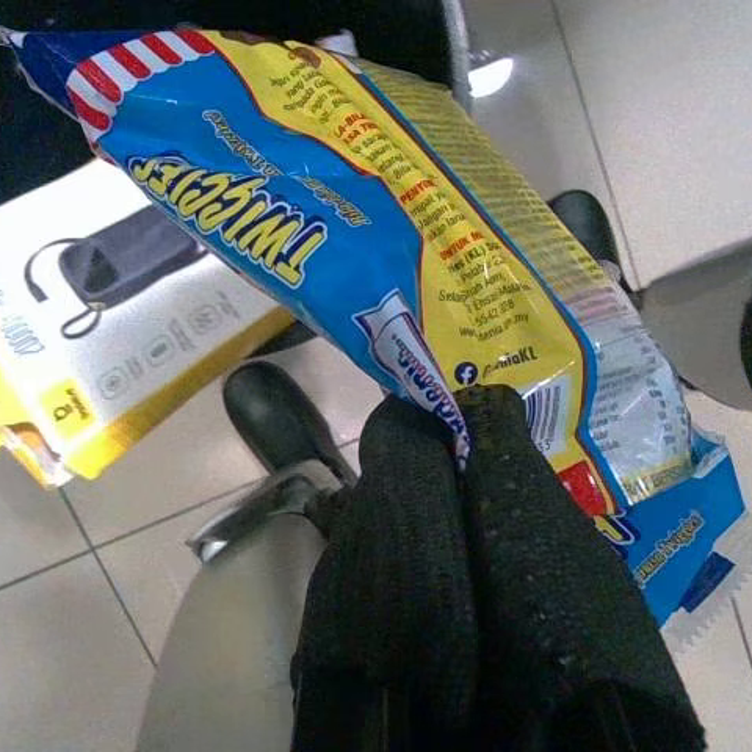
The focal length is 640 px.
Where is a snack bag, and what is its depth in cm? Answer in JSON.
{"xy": [332, 173], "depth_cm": 11.2}
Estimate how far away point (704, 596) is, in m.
0.113
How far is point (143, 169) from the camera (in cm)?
11.3
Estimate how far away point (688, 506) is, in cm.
12.3
